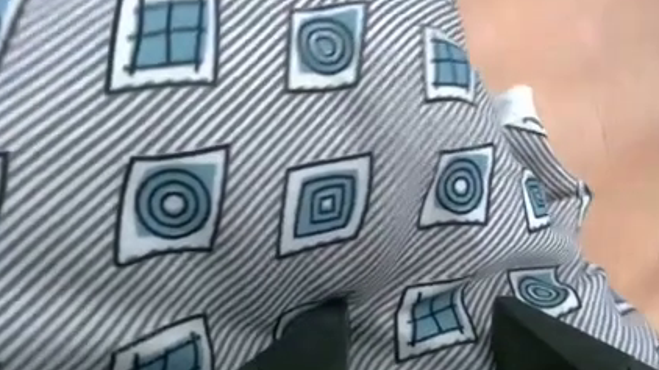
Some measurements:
I'm trying to figure out how much farther back the surface at 459,202 is than the surface at 264,362. Any idea? Answer: 36 millimetres
Checking: how far is the surface at 135,150 from my camera right now? Answer: 89 millimetres
Let me know the depth of the surface at 47,77. Answer: 88 millimetres
I want to know how far the surface at 22,174 is from the camera. Answer: 84 millimetres
how far away is the surface at 110,211 from the camera in this shot Answer: 88 millimetres
